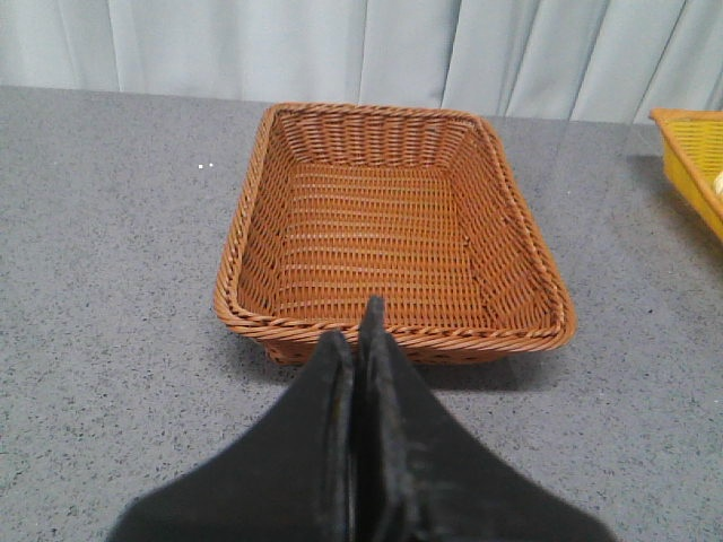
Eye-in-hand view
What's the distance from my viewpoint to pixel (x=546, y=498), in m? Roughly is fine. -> 0.06
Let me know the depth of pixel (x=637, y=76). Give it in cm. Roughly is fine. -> 76
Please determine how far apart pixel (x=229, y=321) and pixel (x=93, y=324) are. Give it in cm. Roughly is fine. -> 15
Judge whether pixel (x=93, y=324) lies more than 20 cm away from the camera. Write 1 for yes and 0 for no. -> 1
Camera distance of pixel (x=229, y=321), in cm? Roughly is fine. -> 34
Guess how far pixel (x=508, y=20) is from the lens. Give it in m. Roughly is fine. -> 0.70
